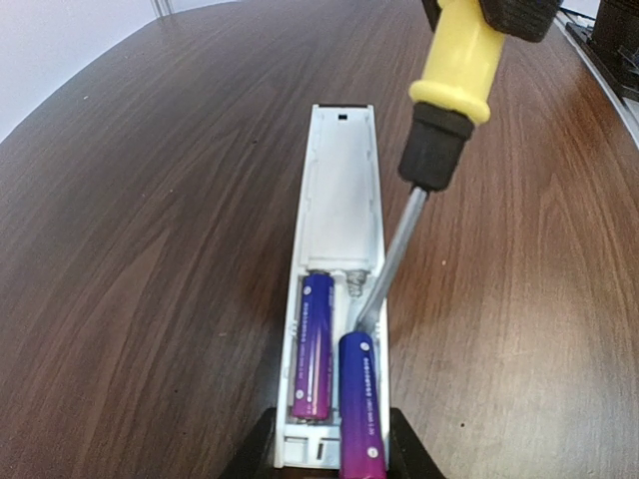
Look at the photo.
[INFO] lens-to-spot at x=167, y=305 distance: 5.1 inches.
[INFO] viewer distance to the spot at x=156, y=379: 4.4 inches.
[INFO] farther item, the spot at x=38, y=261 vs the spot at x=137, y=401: The spot at x=38, y=261.
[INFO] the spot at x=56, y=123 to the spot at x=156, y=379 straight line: 13.9 inches.
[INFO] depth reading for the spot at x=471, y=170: 6.2 inches.
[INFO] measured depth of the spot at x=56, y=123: 11.0 inches.
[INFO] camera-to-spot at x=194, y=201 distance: 6.5 inches.
